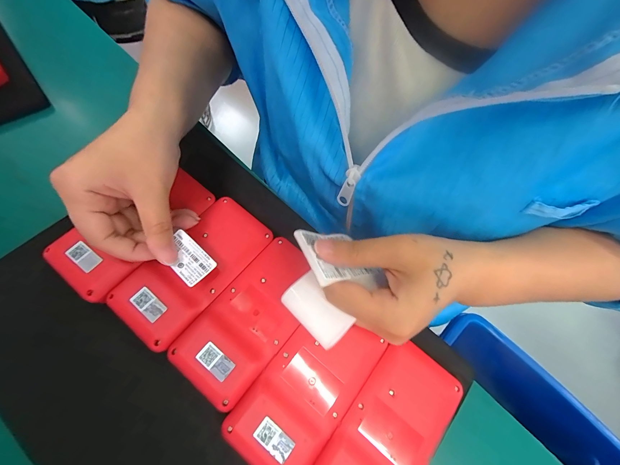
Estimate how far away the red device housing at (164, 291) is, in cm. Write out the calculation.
Edges: (130, 329), (248, 211)
True size ≈ 13.1 cm
Apparent size = √((248 − 130)² + (329 − 211)²) = 167 px
Focal length ≈ 280 px
Depth = focal length × true size / apparent size = 280 × 13.1 / 167 = 22.0 cm
